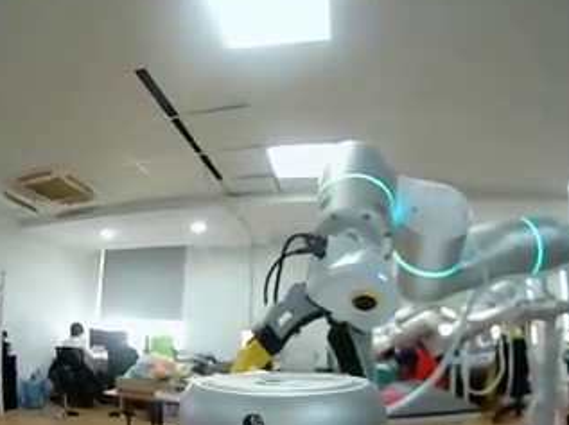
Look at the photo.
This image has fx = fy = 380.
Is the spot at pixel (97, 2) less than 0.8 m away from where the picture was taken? no
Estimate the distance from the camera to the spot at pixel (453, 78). ~2.26 m
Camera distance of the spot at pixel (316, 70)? ~2.31 m
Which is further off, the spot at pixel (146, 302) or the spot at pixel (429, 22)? the spot at pixel (146, 302)
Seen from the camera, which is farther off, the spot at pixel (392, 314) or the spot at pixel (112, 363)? the spot at pixel (112, 363)
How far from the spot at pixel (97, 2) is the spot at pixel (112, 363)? ~4.55 m
